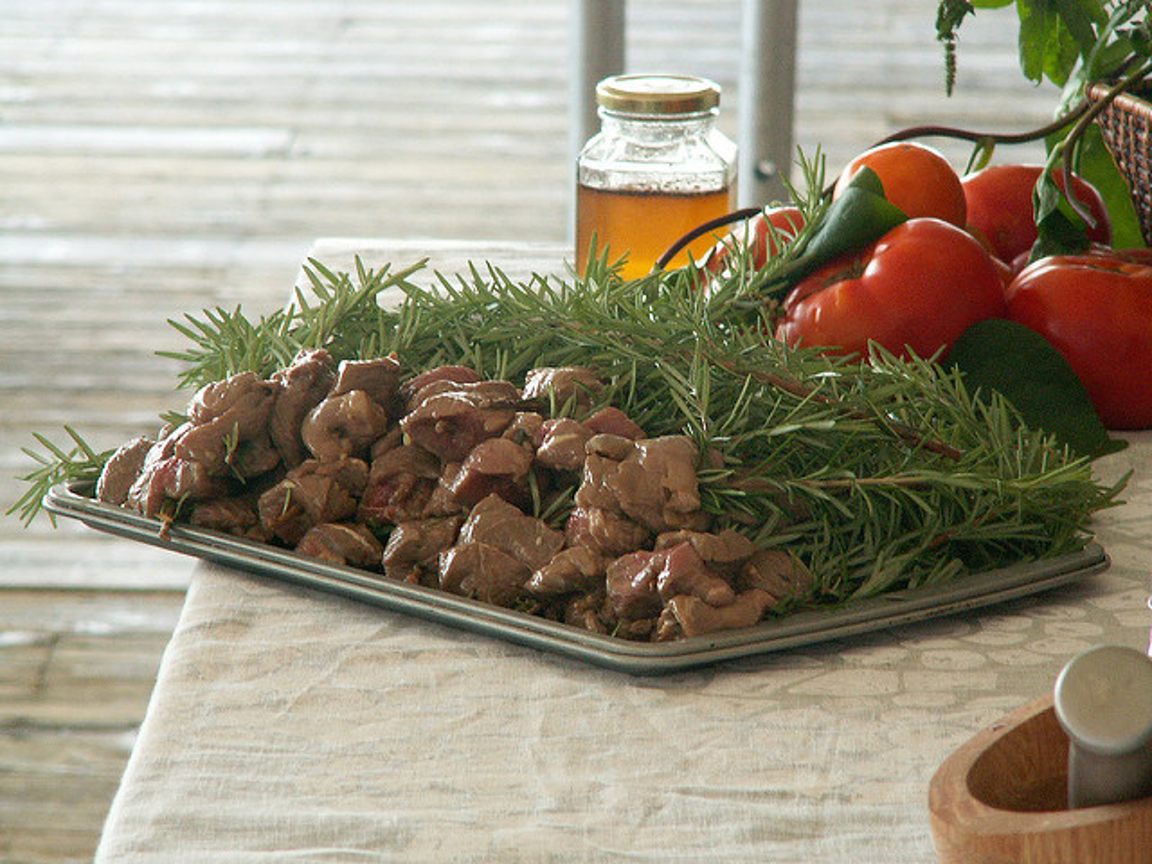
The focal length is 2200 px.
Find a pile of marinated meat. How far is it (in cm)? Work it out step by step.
Location: (459, 492)
Endpoints: (119, 449), (810, 578)
Apparent size = √((810 - 119)² + (578 - 449)²) = 703 px
Real size ≈ 26.2 cm
Distance from the camera = focal length × real size / apparent size = 2200 × 26.2 / 703 = 82.0 cm
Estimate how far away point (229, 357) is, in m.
0.904
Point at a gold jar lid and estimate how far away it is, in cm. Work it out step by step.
Location: (657, 94)
Endpoints: (596, 94), (719, 96)
Apparent size = √((719 - 596)² + (96 - 94)²) = 123 px
Real size ≈ 6.3 cm
Distance from the camera = focal length × real size / apparent size = 2200 × 6.3 / 123 = 112.7 cm
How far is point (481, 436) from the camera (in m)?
0.826
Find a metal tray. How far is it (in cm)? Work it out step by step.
Location: (571, 636)
Endpoints: (45, 506), (1097, 571)
Apparent size = √((1097 - 45)² + (571 - 506)²) = 1054 px
Real size ≈ 38.1 cm
Distance from the camera = focal length × real size / apparent size = 2200 × 38.1 / 1054 = 79.5 cm
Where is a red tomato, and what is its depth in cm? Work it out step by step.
Location: (897, 294)
Endpoints: (780, 323), (996, 269)
Apparent size = √((996 - 780)² + (323 - 269)²) = 223 px
Real size ≈ 10.0 cm
Distance from the camera = focal length × real size / apparent size = 2200 × 10.0 / 223 = 98.7 cm
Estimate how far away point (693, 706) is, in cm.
76.0
